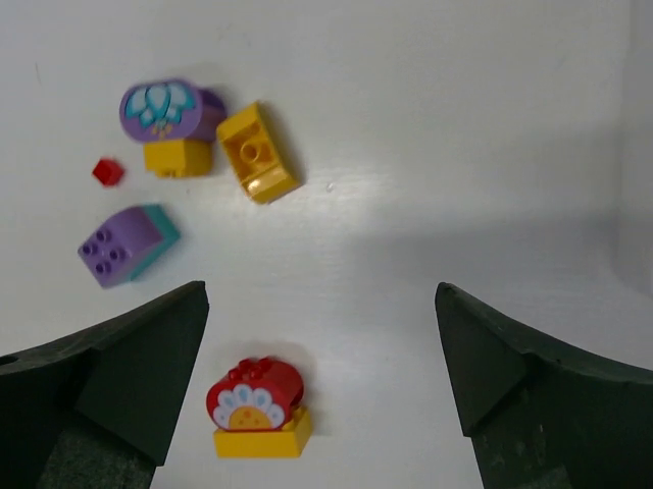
Turn the image a quarter turn anticlockwise: which of the purple-and-teal lego @ <137, 234> or the purple lego @ <166, 109> is then nearer the left-hand edge? Answer in JSON. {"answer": "the purple lego"}
If the items were numbered upward starting from the bottom of the picture, which of the purple-and-teal lego @ <137, 234> or the purple lego @ <166, 109> gets the smaller number? Answer in JSON. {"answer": "the purple-and-teal lego"}
